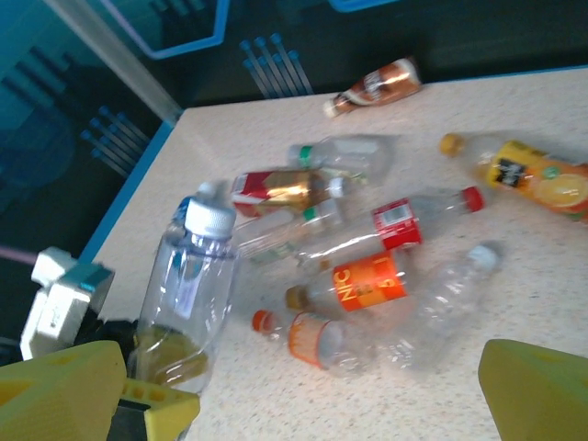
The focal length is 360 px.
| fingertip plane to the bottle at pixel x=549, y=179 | 294 mm |
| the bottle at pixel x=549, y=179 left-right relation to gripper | Right |
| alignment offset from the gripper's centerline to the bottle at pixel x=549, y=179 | 268 mm to the right, 53 mm down |
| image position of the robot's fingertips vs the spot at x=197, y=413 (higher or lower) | Higher |
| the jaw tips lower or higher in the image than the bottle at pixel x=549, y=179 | Lower |
